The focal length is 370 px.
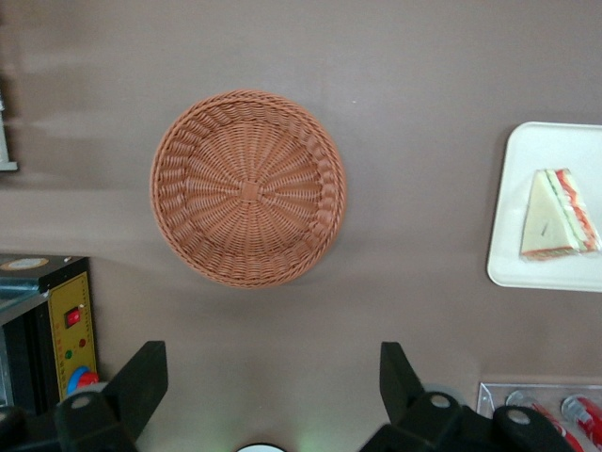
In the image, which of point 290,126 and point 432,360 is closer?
point 290,126

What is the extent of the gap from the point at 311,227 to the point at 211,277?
17.6 cm

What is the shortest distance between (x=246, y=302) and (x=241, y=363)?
0.385ft

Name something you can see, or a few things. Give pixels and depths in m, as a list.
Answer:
- cream tray (536, 274): 0.607 m
- sandwich (556, 215): 0.524 m
- reddish-brown wicker basket (248, 186): 0.584 m
- yellow panel (67, 320): 0.571 m

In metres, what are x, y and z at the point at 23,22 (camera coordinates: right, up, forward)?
(-0.422, 0.315, 0.552)

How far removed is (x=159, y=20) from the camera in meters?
0.546

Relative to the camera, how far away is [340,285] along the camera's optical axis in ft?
2.042

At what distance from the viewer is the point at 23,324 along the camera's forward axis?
0.505 metres

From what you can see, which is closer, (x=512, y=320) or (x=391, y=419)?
(x=391, y=419)

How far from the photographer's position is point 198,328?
64.6cm

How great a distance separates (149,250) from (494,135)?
0.592 metres

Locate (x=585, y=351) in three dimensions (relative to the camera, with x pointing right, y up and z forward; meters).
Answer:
(0.493, -0.211, 0.635)

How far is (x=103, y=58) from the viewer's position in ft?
1.833

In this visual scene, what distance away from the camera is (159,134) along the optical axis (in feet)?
1.901

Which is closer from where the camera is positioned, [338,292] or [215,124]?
[215,124]

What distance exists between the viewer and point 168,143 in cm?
53.5

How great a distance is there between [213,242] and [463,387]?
514 millimetres

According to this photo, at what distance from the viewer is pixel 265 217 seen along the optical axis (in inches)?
23.32
